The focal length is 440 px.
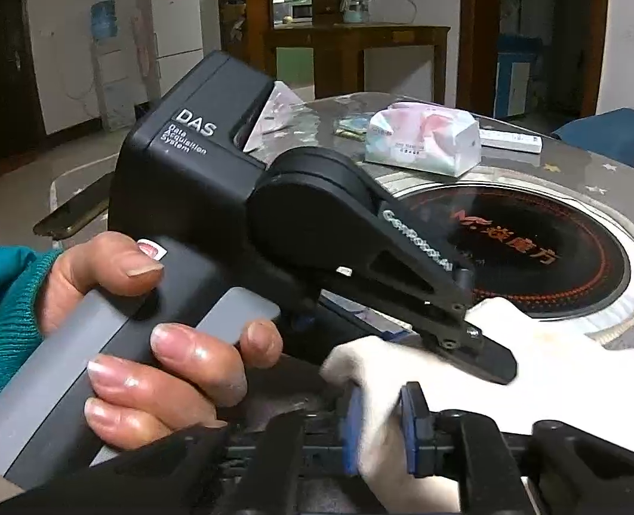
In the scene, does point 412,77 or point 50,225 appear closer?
point 50,225

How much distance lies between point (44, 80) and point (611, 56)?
452.4 cm

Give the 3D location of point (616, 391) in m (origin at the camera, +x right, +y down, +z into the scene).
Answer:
(0.152, 0.068, 0.182)

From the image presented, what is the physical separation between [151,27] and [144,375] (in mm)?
4277

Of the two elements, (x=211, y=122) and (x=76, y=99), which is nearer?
(x=211, y=122)

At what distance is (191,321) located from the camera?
14.8 centimetres

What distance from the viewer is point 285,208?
138 mm

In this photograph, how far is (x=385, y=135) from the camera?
0.497 m

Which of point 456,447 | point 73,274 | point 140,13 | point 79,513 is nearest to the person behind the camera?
point 79,513

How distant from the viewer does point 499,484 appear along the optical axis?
0.193 feet

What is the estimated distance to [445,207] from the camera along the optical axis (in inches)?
16.63

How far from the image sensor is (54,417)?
11.3 centimetres

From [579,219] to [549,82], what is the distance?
3486 millimetres

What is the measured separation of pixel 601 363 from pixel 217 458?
0.211 metres

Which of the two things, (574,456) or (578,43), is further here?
(578,43)

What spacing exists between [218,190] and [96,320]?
0.059 meters

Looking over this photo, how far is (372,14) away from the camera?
251.1 cm

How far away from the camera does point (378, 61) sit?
2.579 m

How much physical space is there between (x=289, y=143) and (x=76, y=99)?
4.202 metres

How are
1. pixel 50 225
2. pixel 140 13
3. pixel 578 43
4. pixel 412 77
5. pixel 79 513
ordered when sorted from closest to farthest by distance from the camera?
pixel 79 513 → pixel 50 225 → pixel 412 77 → pixel 578 43 → pixel 140 13

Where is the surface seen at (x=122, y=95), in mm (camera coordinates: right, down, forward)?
(-1947, -1584, 3870)

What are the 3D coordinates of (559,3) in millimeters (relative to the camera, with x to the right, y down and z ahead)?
(1887, -2147, 2821)

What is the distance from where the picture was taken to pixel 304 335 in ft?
0.655
